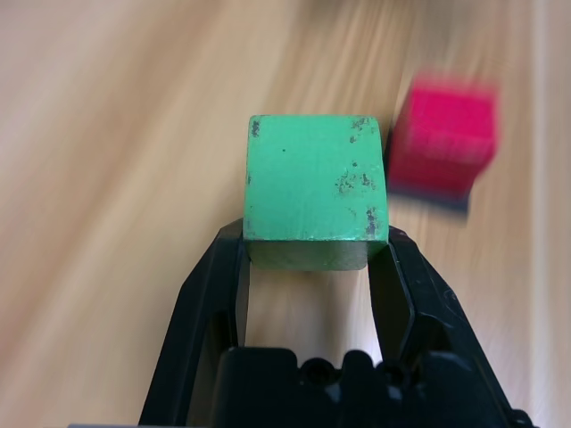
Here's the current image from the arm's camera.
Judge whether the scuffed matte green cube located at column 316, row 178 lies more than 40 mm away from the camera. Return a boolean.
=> True
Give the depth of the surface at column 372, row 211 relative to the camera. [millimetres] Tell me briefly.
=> 92 mm, roughly.
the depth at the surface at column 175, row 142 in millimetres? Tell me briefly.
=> Roughly 197 mm.
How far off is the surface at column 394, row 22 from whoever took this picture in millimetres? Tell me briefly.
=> Estimated at 233 mm.
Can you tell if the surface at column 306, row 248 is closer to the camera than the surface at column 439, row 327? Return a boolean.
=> False
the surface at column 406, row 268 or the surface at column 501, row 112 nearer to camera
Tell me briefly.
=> The surface at column 406, row 268 is nearer the lens.
